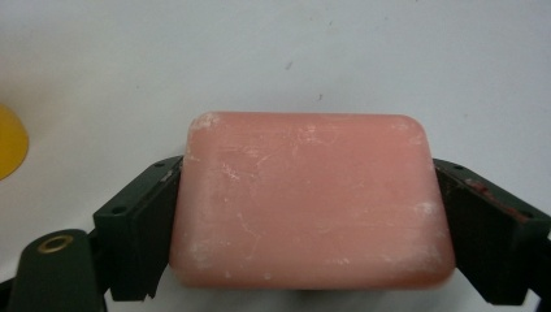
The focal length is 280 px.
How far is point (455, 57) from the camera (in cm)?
14.1
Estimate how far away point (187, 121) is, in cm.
11.9
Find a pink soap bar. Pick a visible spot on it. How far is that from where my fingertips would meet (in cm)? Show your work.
Where the fingertips would meet: pixel (301, 172), depth ≈ 11.2 cm
Pink soap bar: pixel (311, 212), depth ≈ 7.2 cm
Ahead = object depth - fingertip depth = 7.2 - 11.2 = -4.0 cm
Right of the fingertips ≈ -0.1 cm
Down from the fingertips ≈ 0.8 cm
Distance = √(ahead² + right² + down²) = √((-4.0)² + (-0.1)² + 0.8²) = 4.1 cm
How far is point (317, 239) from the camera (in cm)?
7.0
